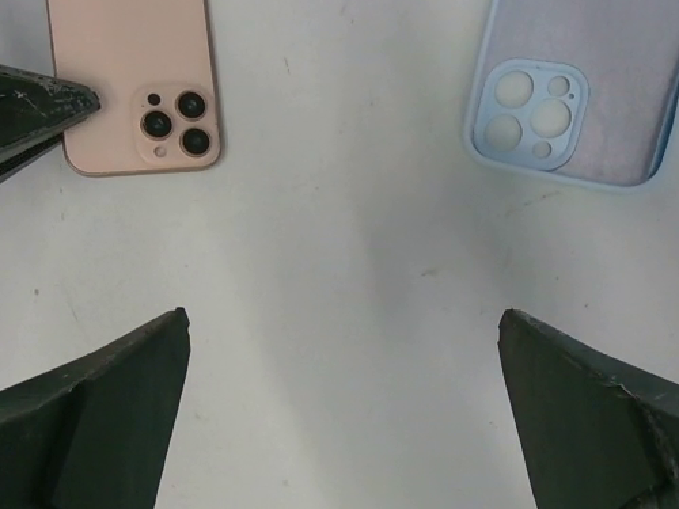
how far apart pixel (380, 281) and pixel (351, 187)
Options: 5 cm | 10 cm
5 cm

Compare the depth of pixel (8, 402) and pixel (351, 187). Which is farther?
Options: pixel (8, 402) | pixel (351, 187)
pixel (351, 187)

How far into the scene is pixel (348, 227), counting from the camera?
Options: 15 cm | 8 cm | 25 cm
25 cm

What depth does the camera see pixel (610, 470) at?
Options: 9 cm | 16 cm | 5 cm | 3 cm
9 cm

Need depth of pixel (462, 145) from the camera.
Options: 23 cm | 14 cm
23 cm

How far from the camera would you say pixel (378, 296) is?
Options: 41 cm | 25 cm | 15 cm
25 cm

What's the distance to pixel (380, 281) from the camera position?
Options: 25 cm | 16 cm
25 cm

